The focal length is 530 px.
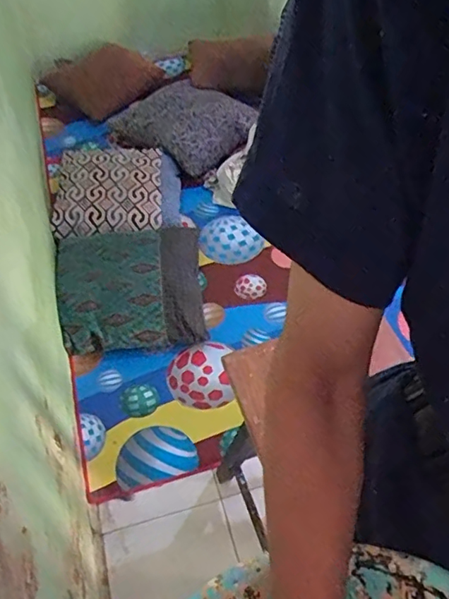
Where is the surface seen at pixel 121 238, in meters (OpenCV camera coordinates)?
(-0.325, -0.192, 1.688)

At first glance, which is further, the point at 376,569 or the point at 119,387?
the point at 119,387

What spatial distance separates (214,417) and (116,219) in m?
0.744

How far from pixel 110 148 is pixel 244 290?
772 mm

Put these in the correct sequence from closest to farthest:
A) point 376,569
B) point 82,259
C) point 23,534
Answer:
point 376,569
point 23,534
point 82,259

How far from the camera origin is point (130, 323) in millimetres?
1489

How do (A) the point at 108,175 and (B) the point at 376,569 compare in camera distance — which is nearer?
(B) the point at 376,569

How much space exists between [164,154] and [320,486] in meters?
1.668

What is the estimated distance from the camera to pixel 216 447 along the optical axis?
4.457 feet

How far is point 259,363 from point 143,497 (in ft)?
2.013

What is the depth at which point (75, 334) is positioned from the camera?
1.502 meters

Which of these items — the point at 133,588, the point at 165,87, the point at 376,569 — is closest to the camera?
the point at 376,569

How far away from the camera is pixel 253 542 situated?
1.217 meters

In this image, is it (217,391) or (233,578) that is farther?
(217,391)

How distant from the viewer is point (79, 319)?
4.927 feet

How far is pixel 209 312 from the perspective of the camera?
1620mm

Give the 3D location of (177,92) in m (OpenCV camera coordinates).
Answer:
(-0.179, -0.791, 2.073)

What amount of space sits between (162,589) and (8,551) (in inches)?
22.53

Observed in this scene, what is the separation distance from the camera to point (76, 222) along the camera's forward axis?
1780 millimetres

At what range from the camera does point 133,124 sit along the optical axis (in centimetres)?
209.4

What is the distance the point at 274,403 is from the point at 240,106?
1921 millimetres

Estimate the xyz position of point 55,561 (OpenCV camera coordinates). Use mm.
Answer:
(-301, 468, 933)

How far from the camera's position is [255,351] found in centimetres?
89.9
